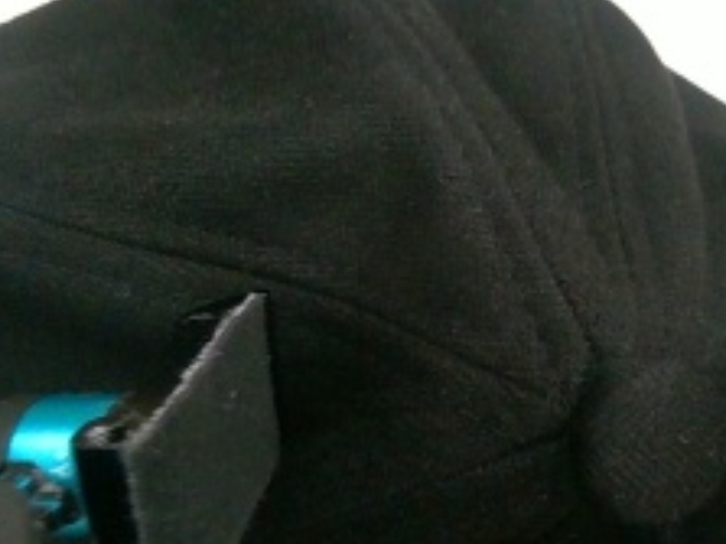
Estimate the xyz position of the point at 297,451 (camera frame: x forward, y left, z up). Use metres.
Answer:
(0.094, 0.008, -0.024)

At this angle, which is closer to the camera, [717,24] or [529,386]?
[529,386]

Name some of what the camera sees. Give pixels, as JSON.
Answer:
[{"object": "top button", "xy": [656, 434]}]

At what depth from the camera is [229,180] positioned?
3.85 inches

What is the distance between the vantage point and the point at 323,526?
0.296ft

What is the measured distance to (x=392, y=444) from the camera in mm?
90

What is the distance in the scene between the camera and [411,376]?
9.1 centimetres

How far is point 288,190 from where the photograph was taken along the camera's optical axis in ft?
0.319

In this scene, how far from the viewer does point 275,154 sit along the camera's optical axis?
3.85 inches

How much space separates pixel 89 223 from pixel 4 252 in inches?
0.42

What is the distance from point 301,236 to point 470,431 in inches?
1.33

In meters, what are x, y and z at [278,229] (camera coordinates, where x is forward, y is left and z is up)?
(0.096, 0.011, 0.006)

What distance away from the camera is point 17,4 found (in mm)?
297

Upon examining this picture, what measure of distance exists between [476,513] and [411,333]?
0.079ft

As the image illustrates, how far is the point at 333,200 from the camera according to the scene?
96mm

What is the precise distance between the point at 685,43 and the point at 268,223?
0.872 feet

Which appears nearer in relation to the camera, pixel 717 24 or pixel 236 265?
pixel 236 265

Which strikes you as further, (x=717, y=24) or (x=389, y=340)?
(x=717, y=24)
